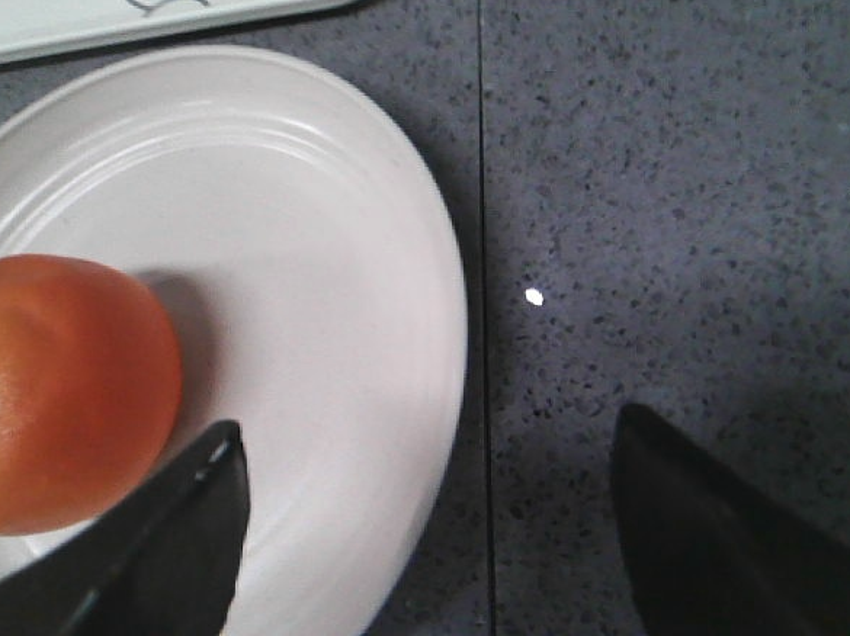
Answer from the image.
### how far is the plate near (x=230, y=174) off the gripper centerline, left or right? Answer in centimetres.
left: 6.6cm

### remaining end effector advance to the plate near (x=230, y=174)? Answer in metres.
0.129m

